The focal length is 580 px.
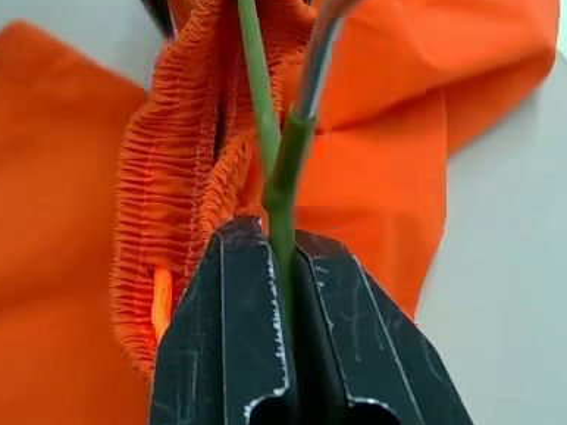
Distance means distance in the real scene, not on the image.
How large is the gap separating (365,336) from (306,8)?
104mm

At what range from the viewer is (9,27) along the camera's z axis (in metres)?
0.256

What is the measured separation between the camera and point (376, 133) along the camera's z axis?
24.8cm

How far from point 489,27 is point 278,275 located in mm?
222

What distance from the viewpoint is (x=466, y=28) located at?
0.832 ft

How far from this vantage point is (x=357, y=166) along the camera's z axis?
237 millimetres

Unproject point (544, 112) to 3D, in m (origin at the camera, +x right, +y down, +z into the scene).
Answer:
(0.130, -0.050, 0.301)

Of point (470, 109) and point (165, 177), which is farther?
point (470, 109)

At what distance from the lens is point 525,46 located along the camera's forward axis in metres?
0.257

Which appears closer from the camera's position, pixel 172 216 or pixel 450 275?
pixel 172 216

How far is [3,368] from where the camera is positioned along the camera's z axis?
20.6 centimetres

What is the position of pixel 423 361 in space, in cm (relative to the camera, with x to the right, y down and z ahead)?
(1.5, 1.6, 6.5)

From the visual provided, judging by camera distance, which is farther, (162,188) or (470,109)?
(470,109)

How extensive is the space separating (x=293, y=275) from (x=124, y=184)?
0.277 ft

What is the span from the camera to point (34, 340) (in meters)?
0.213

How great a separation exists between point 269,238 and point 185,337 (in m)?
0.022

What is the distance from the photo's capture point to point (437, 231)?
23.9 centimetres
